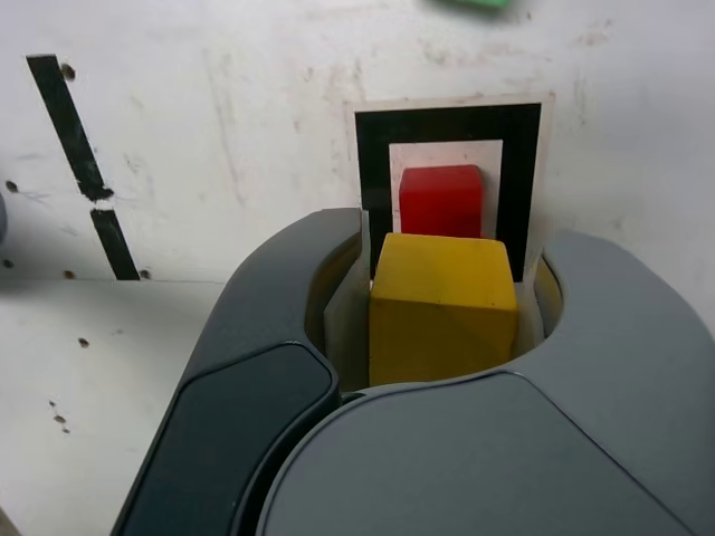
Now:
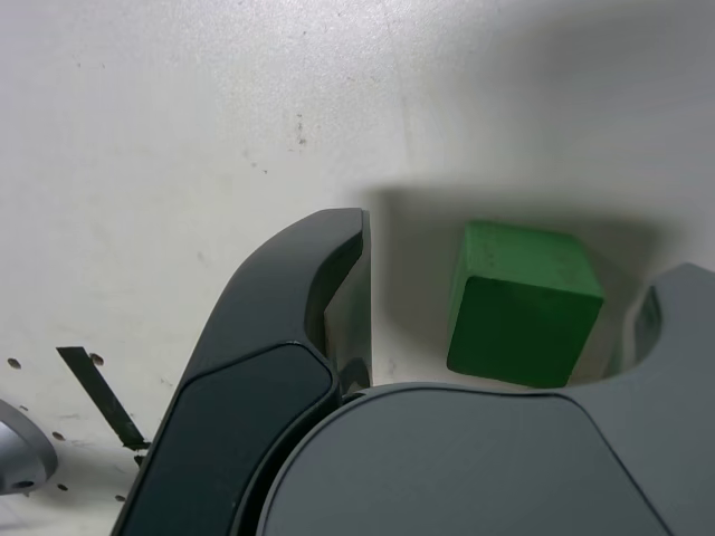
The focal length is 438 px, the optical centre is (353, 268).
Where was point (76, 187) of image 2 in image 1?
out of view
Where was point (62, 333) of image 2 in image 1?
[34, 36]
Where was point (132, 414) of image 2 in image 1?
[95, 150]
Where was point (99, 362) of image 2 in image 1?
[70, 76]
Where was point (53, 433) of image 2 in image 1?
[6, 183]
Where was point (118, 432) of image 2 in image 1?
[78, 176]
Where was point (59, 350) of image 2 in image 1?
[29, 60]
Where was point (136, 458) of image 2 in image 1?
[93, 214]
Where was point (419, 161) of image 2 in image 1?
out of view
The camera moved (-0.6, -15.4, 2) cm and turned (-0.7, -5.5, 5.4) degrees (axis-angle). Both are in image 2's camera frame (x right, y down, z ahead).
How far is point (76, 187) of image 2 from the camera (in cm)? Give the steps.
In image 1: out of view, so can't triangulate
Depth by eye: about 18.7 cm
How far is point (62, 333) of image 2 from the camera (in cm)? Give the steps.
In image 1: (34, 36)
Lens distortion: small
Corrected for the turn = (34, 36) rotated by (0.7, 5.5, -5.4) degrees = (74, 72)
Parallax in y = 72 - 333 = -261 px
Pixels from centre = 72 - 268 = -196 px
Depth = (focal length * move down - pixels from centre * move ahead) / parallax = (438 * (-15.4) - (-196) * 2) / (-261) = (-6745.2 - (-392)) / (-261) = -6353.2 / (-261) = 24.3 cm
